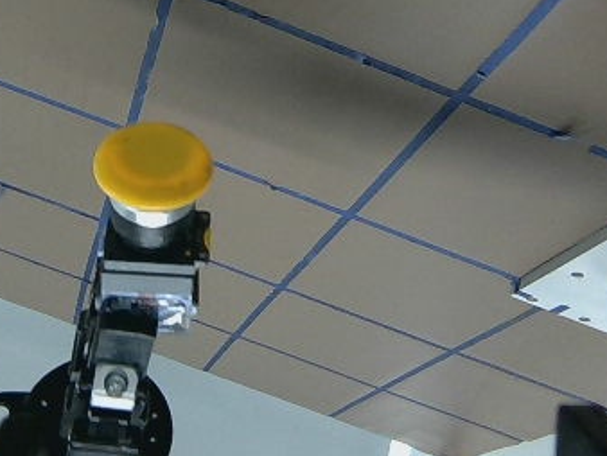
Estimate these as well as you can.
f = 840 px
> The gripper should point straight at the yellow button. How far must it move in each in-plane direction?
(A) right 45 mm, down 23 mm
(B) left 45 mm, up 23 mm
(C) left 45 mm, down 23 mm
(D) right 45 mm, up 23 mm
(B) left 45 mm, up 23 mm
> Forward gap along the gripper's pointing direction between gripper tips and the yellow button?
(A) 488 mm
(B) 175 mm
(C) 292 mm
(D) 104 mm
(B) 175 mm
